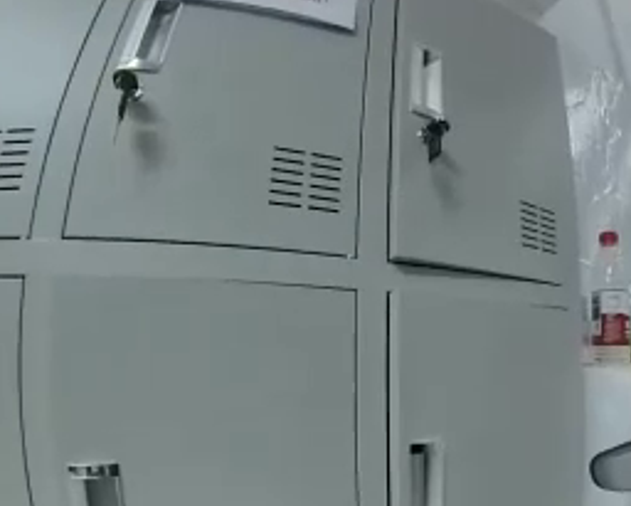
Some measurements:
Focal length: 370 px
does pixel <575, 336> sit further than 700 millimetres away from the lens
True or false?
False.
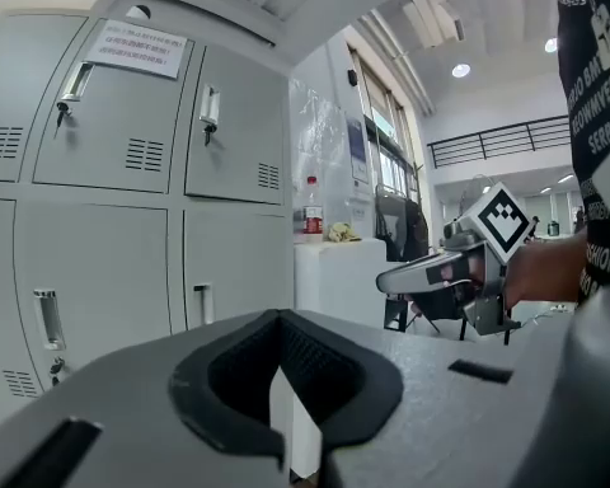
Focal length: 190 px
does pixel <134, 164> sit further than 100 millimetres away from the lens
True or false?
True.
